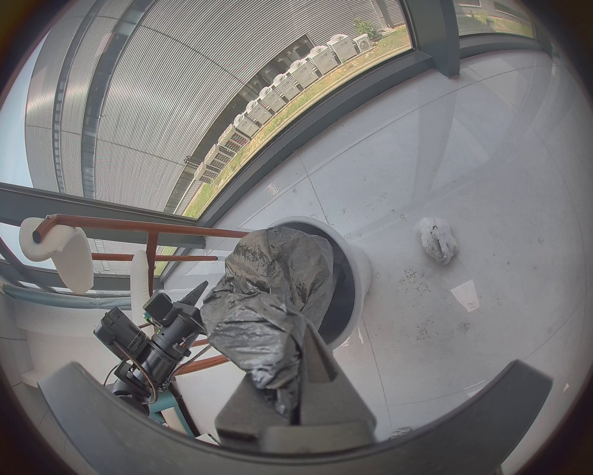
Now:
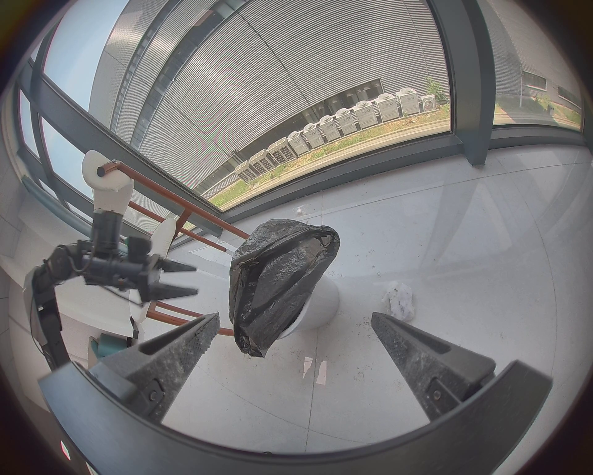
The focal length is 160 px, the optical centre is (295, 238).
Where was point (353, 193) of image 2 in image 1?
[334, 139]
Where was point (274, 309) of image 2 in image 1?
[317, 315]
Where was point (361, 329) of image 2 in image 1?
[407, 284]
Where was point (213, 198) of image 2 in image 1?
[186, 212]
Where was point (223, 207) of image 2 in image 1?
[198, 216]
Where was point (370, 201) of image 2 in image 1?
[358, 141]
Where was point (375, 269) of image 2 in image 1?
[397, 213]
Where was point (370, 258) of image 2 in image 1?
[386, 202]
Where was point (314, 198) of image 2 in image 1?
[291, 162]
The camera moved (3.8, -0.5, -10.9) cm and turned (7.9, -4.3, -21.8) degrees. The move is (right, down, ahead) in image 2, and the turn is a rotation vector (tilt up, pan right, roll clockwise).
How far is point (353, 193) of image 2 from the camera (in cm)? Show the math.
Same point in image 1: (334, 139)
Lens distortion: too large to triangulate
Depth ≈ 62.6 cm
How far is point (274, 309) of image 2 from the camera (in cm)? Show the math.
Same point in image 1: (317, 315)
Lens distortion: small
With the camera's turn undone = (317, 315) rotated by (-7.9, 4.3, 21.8) degrees = (294, 350)
Disparity in y = 350 − 309 = 41 px
Pixels from centre = 350 − 238 = 112 px
Depth = (focal length × move down − pixels from centre × move ahead) ÷ disparity = (160 × (-0.5) − 112 × (-10.9)) ÷ 41 = (-80 − (-1220.8)) ÷ 41 = 1140.8 ÷ 41 = 27.8 cm
